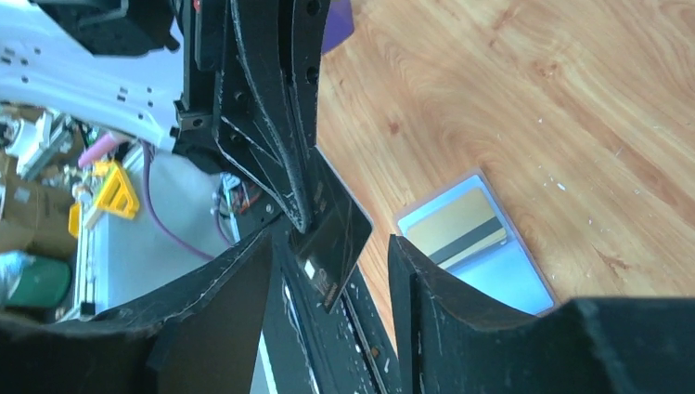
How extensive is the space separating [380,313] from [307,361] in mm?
101

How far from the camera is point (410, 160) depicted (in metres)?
0.448

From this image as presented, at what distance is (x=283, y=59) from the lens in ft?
0.651

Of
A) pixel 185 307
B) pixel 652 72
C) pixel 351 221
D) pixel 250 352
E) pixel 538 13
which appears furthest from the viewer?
pixel 538 13

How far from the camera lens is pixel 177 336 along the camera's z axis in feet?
0.216

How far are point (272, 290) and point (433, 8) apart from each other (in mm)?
409

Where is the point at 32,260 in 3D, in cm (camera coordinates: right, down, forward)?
(-213.5, 43.1, 265.9)

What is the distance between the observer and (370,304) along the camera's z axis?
0.423 meters

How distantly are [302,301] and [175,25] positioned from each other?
0.316 meters

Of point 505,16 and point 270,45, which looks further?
point 505,16

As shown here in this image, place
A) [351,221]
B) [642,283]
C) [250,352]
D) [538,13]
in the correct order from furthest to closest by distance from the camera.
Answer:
[538,13]
[642,283]
[351,221]
[250,352]

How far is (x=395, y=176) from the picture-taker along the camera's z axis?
1.483ft

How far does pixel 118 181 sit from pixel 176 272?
31.6 cm

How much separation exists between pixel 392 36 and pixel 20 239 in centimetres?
323.0

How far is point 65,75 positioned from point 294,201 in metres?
0.359

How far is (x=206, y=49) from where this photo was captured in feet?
0.629

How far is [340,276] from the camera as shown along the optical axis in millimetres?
204

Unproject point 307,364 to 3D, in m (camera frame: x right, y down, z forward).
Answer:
(-0.043, 0.182, 0.432)

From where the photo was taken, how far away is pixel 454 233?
38.0cm

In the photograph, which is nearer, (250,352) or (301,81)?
(250,352)

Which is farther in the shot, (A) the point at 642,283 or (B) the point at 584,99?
(B) the point at 584,99

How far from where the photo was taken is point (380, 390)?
0.387 m

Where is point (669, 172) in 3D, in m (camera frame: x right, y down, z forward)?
(0.248, -0.019, 0.306)
